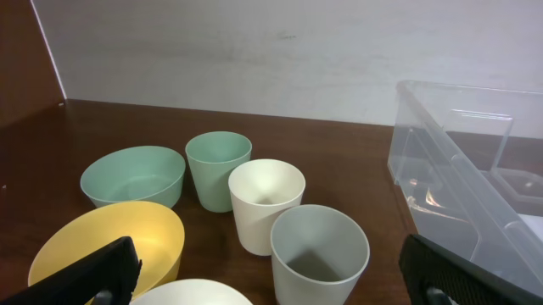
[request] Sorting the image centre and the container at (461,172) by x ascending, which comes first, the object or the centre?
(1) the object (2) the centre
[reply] 2
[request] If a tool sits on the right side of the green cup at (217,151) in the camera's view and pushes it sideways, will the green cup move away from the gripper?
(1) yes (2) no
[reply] 1
